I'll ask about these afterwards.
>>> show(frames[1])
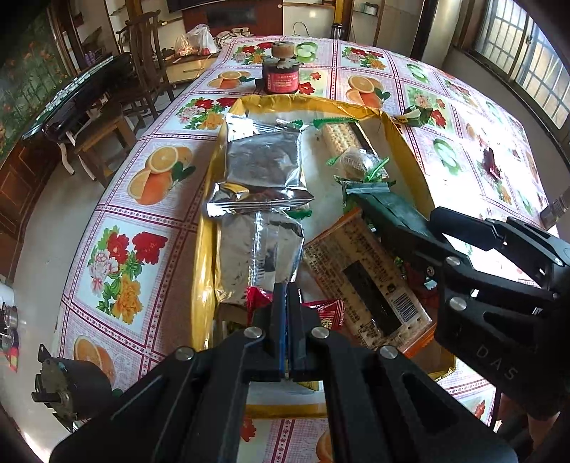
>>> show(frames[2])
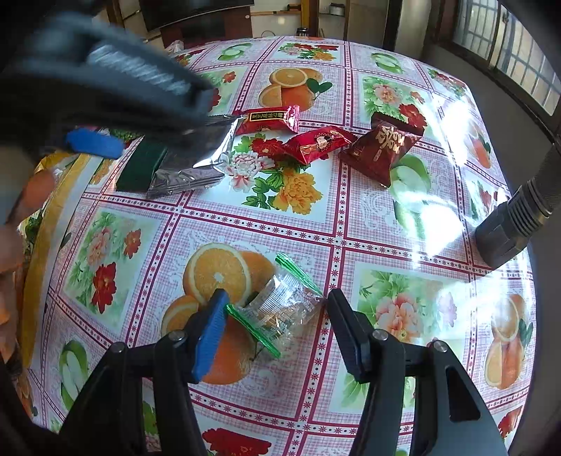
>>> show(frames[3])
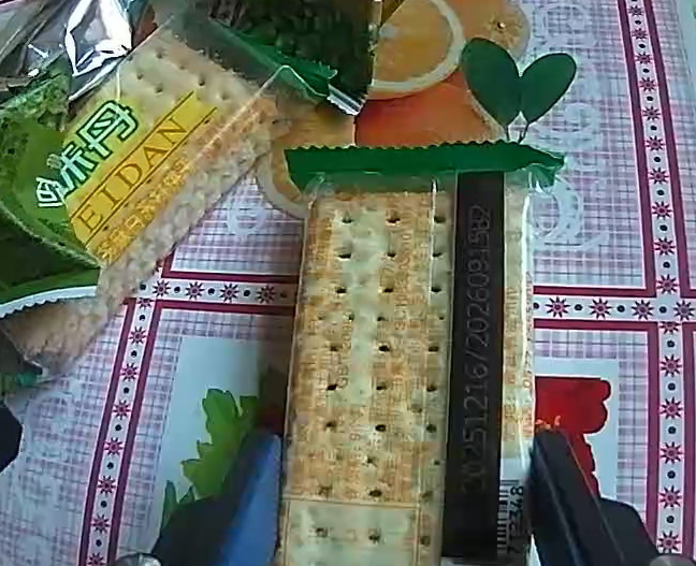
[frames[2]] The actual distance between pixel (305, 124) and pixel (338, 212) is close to 0.10 meters.
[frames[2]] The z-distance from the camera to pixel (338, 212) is 0.15 meters.
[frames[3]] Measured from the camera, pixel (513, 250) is 0.12 meters away.
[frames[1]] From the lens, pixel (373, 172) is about 0.17 meters away.
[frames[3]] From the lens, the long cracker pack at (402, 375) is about 0.12 meters away.
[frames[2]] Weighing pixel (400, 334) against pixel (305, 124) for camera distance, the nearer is pixel (400, 334).
